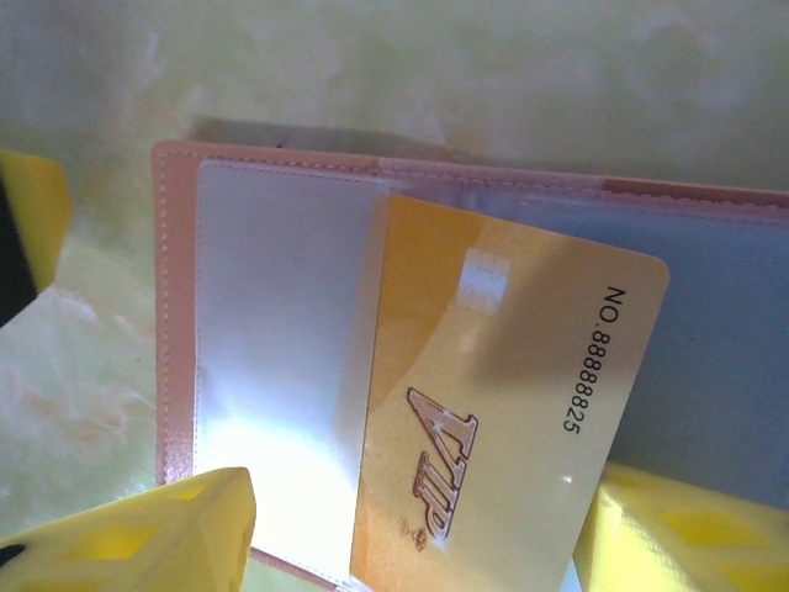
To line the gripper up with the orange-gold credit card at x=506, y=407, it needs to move 1.7 centimeters to the right.
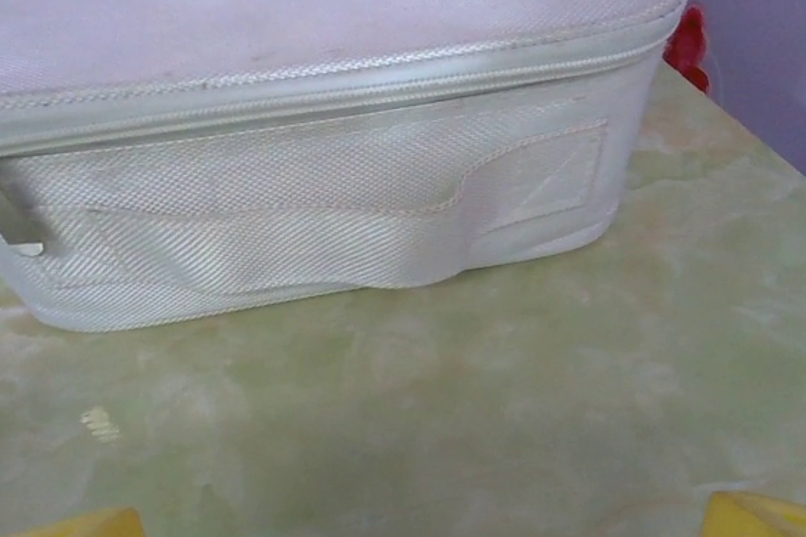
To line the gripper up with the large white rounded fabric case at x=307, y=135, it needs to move 3.2 centimeters to the left.
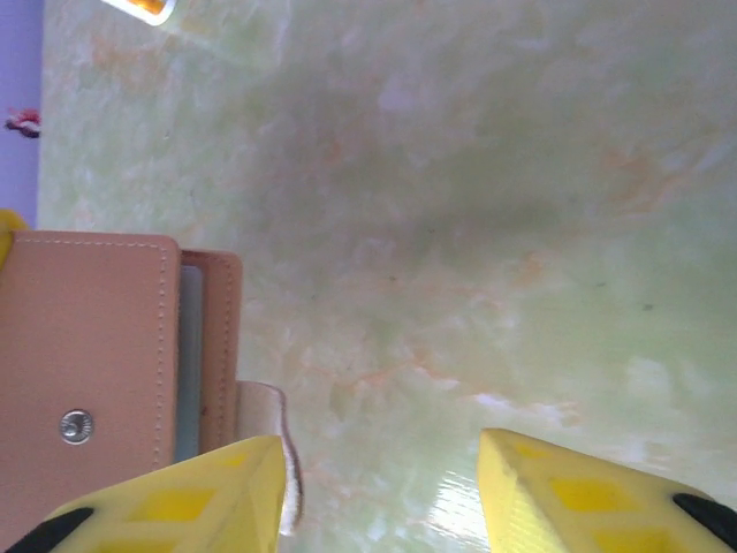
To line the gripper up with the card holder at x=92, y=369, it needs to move 7.6 centimeters to the left.
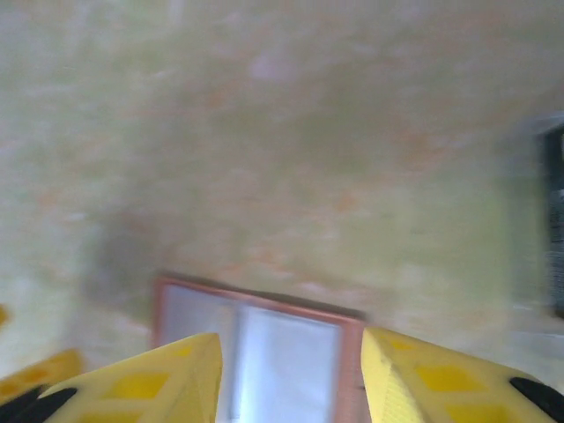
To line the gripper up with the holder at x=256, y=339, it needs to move 2.1 centimeters to the left.
